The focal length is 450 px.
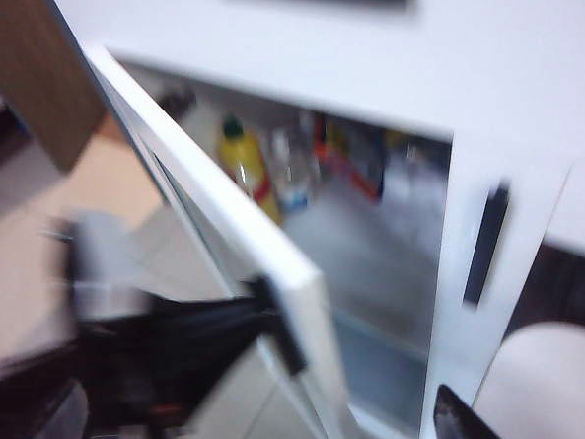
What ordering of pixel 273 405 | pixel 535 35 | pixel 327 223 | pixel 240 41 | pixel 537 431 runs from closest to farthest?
pixel 535 35 < pixel 537 431 < pixel 240 41 < pixel 327 223 < pixel 273 405

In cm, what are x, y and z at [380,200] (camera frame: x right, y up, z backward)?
(15.2, 3.2, -77.1)

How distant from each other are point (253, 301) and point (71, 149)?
5.824 feet

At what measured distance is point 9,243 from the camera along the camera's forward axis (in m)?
1.564

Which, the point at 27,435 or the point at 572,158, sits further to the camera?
the point at 572,158

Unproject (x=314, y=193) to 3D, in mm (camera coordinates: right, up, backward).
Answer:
(39, 47, -810)

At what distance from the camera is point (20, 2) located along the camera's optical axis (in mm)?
1484

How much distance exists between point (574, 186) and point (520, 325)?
172 mm

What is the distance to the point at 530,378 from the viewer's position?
11.24 inches

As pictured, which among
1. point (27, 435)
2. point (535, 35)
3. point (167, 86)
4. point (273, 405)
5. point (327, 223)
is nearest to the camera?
point (27, 435)

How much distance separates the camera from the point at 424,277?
0.660 m

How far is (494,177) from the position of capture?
11.29 inches

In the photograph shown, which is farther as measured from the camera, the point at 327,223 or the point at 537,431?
the point at 327,223

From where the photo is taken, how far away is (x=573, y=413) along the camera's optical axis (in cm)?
26.8

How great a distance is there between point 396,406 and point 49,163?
5.331ft

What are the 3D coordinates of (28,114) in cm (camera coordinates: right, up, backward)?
(-92.3, 36.5, -158.2)

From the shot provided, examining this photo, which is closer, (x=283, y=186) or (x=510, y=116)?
(x=510, y=116)

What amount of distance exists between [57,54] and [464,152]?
1.788 metres

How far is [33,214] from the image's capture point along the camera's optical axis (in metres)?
1.646

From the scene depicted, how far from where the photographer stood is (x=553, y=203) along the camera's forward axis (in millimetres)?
277

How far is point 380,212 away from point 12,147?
1824 mm

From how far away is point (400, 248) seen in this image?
0.702 metres

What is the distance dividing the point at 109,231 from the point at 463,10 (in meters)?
0.208
